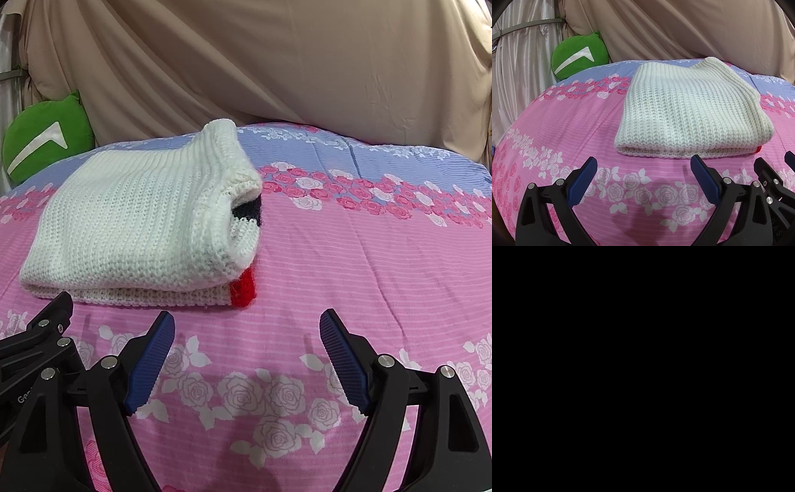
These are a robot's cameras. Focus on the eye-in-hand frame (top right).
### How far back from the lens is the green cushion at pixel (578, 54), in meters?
0.452 m or so.

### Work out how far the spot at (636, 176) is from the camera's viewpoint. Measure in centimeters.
12.2 cm, roughly.

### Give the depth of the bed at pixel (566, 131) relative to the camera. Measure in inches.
Roughly 7.2 in from the viewpoint.

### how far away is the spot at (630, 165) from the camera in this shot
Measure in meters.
Estimated at 0.133 m.

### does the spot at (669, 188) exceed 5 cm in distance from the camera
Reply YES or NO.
YES

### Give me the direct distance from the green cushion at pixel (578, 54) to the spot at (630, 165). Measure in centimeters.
Roughly 58.4 cm in a straight line.

